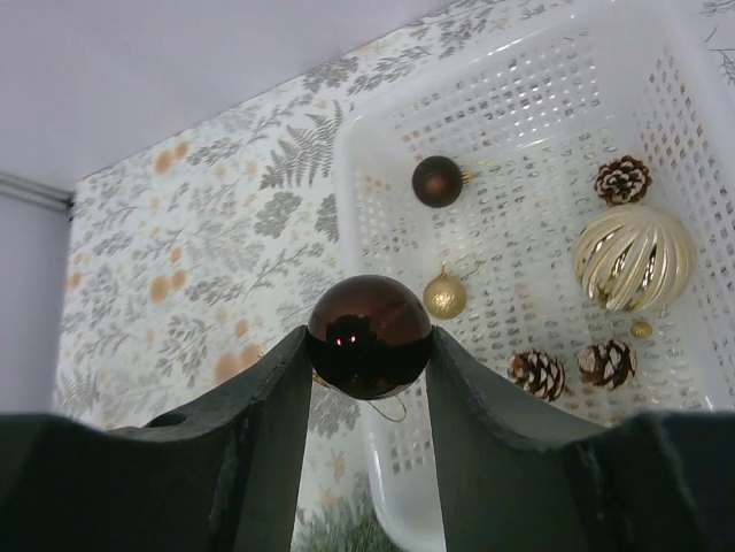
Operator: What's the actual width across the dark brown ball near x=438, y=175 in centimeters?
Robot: approximately 4.5cm
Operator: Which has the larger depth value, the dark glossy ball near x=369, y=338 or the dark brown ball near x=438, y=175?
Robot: the dark brown ball
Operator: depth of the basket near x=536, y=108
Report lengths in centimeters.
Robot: approximately 39.8cm
